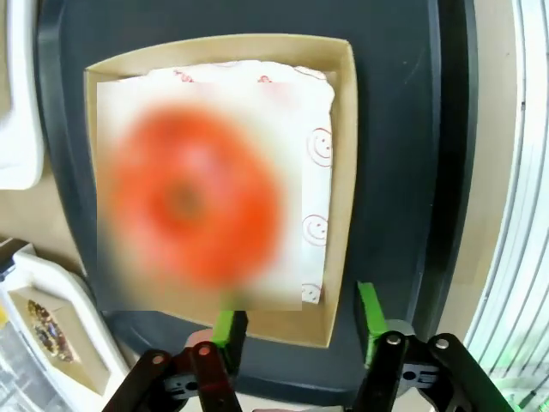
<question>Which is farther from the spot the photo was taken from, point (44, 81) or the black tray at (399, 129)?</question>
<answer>Point (44, 81) is further away.</answer>
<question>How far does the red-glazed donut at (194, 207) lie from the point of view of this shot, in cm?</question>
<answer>Close to 13.9 cm.</answer>
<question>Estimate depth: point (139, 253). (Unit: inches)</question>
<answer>Close to 5.9 in.</answer>
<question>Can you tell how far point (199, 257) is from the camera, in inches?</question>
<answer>Roughly 5.7 in.</answer>
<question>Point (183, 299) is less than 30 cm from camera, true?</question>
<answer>Yes</answer>
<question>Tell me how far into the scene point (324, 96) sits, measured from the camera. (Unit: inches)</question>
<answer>Maybe 4.9 in.</answer>
